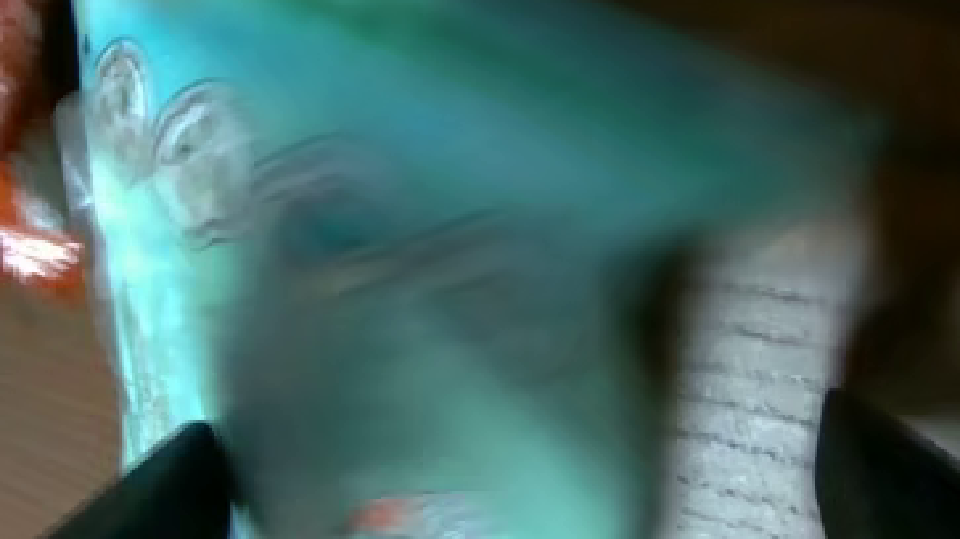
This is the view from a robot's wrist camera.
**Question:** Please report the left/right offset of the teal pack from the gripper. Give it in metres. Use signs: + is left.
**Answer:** 0.009

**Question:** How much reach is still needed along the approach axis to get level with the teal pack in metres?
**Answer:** 0.009

